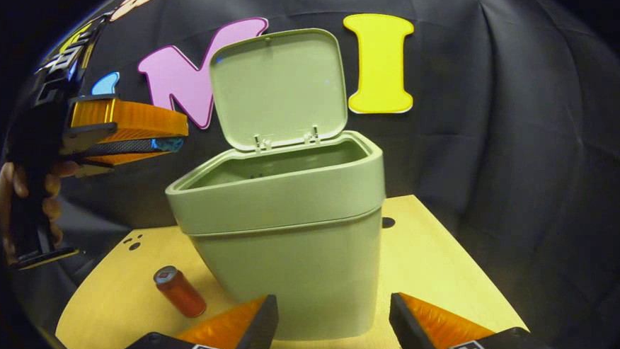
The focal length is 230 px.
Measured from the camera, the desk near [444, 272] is 32 centimeters away.
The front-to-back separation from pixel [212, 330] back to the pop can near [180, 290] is 21 centimeters.
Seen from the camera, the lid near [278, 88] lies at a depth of 31 centimeters.
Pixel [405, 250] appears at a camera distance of 41 centimeters.
